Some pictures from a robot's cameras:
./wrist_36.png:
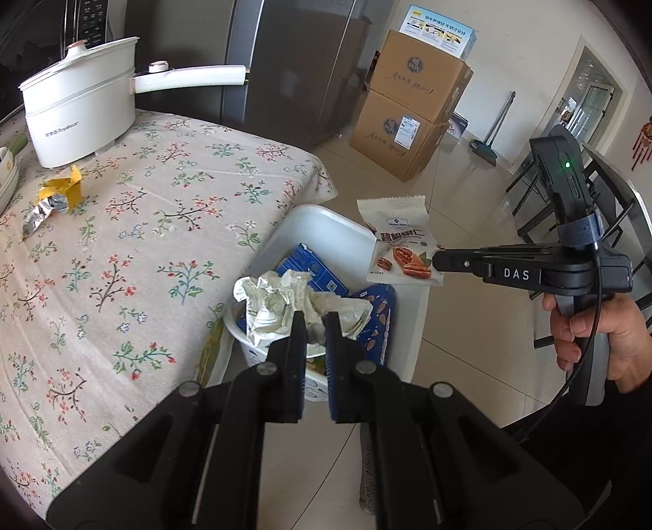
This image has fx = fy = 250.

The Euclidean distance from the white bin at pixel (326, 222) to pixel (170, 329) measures 26cm.
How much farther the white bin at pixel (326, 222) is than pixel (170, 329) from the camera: 21cm.
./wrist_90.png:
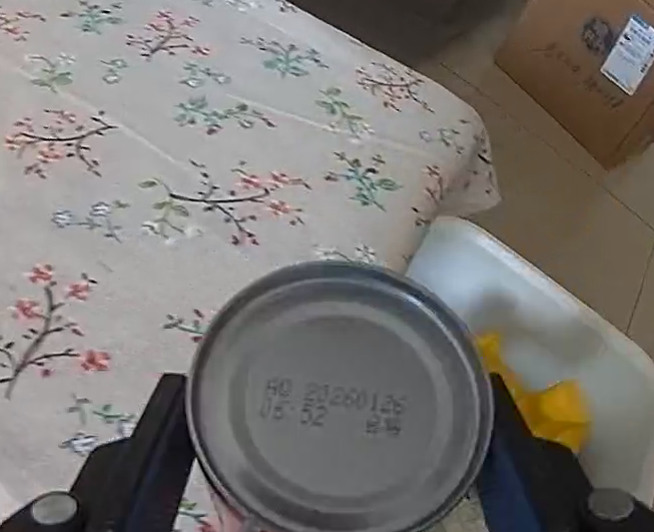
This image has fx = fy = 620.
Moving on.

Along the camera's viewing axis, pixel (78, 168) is 27cm out.
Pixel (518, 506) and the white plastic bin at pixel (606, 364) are 36cm apart.
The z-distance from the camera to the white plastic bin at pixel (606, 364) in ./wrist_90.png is 40cm.
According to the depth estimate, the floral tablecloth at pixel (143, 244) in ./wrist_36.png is 20cm from the camera.
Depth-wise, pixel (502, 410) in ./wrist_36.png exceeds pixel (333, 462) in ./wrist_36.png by 12cm.
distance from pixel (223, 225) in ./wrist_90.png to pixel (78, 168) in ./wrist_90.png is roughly 7cm
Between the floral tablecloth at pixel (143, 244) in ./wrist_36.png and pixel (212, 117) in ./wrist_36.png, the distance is 44cm.
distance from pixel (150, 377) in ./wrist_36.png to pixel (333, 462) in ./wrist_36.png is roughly 41cm
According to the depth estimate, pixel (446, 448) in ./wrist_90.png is 10cm from the camera.
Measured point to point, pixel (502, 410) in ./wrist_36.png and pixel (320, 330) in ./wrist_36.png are 78cm apart.
